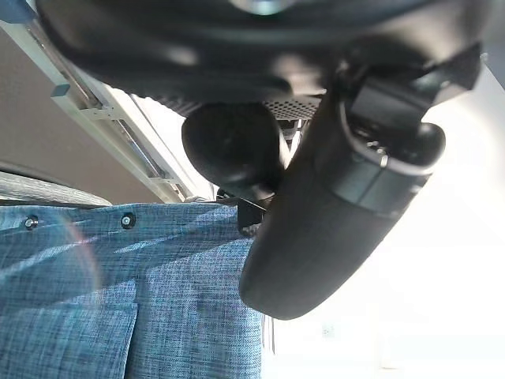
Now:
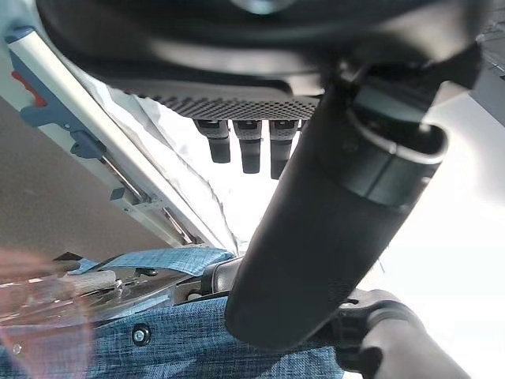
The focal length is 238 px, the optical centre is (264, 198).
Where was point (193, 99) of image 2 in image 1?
on the gripper
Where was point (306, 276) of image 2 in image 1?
on the gripper
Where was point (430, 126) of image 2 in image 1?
on the gripper
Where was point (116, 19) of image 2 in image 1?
on the gripper
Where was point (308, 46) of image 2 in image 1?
on the gripper
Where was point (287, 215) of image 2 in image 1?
on the gripper
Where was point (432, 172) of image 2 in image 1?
on the gripper
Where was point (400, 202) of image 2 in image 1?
on the gripper
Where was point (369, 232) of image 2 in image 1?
on the gripper
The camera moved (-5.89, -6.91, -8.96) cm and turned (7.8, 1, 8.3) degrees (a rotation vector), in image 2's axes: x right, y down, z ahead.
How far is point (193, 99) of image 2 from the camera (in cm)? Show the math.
In image 1: it moves with the camera, so can't triangulate
Depth by eye: about 6.4 cm
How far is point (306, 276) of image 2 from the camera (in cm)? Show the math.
In image 1: it moves with the camera, so can't triangulate
Depth by eye: about 6.9 cm
